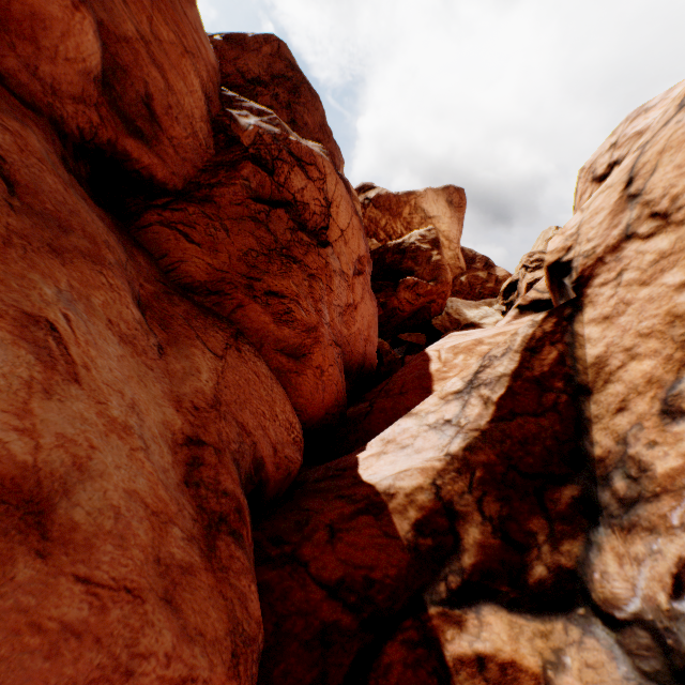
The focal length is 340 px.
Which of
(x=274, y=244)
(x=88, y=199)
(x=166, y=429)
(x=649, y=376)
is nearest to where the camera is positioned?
(x=166, y=429)

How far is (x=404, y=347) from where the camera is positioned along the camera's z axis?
5794cm

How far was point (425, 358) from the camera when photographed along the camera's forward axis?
1552 centimetres

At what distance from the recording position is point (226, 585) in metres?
4.79

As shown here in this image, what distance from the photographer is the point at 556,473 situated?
7.74 metres

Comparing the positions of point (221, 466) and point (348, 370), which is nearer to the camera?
point (221, 466)

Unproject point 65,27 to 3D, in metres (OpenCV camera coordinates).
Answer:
(-7.26, -8.27, 8.98)

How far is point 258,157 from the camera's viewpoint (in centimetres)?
1656

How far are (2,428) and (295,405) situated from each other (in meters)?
8.17

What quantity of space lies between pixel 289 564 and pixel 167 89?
1638 centimetres

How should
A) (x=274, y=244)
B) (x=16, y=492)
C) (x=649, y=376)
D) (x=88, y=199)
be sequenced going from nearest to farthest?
(x=16, y=492), (x=649, y=376), (x=88, y=199), (x=274, y=244)

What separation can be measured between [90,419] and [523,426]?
8.64 meters

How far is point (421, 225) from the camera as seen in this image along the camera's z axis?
50844mm

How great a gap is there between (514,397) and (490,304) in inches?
1444

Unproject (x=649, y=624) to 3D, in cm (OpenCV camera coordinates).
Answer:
(531, 488, 593)

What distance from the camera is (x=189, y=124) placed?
1392 cm

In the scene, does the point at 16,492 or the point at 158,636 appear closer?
the point at 16,492

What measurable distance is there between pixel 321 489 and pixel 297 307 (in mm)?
6450

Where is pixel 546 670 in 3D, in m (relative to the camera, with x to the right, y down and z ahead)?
(3.60, 5.80, 6.05)

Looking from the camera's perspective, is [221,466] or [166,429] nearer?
[166,429]

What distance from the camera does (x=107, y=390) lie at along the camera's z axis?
4.92m

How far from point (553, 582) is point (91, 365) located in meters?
9.18

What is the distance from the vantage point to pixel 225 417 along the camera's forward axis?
23.5 ft
